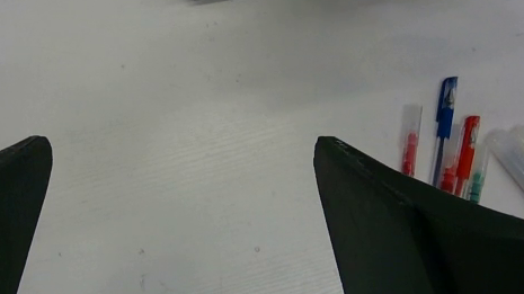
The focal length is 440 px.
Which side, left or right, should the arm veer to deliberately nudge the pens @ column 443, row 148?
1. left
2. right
2
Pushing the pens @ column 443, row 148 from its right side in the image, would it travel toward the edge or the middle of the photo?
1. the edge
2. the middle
2
